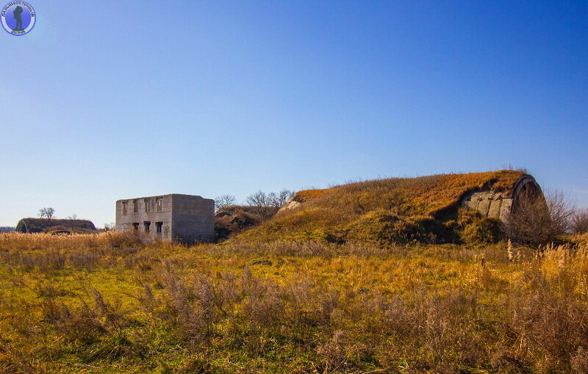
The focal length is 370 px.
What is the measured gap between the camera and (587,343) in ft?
13.6

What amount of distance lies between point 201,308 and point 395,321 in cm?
280

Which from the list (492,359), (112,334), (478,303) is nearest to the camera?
(492,359)

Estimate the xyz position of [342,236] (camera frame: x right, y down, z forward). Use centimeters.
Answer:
(263, 273, 2009)

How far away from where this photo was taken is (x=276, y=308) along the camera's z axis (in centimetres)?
565

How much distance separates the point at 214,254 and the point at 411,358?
12673 mm

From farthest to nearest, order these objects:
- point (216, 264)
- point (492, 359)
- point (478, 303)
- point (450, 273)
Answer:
1. point (216, 264)
2. point (450, 273)
3. point (478, 303)
4. point (492, 359)

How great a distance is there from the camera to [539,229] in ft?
62.1

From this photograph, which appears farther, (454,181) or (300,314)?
(454,181)

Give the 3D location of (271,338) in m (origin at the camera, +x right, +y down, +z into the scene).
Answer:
(-0.32, 2.15, 5.21)

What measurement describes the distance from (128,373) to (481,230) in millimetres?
19974

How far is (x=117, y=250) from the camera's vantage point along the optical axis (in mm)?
18188

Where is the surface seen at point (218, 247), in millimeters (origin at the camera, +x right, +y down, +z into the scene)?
(-3907, 3125, 19047)

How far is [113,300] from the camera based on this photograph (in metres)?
7.61

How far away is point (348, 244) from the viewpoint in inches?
684

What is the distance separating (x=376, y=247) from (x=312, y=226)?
6147 millimetres

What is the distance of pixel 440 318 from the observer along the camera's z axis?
4566 mm

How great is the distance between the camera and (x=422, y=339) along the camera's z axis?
463cm

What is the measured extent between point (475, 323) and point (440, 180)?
74.0 ft

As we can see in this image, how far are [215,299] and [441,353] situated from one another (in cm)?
382

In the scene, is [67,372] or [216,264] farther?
[216,264]

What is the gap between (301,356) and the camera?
4.64 meters

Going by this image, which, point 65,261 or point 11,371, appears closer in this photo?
point 11,371
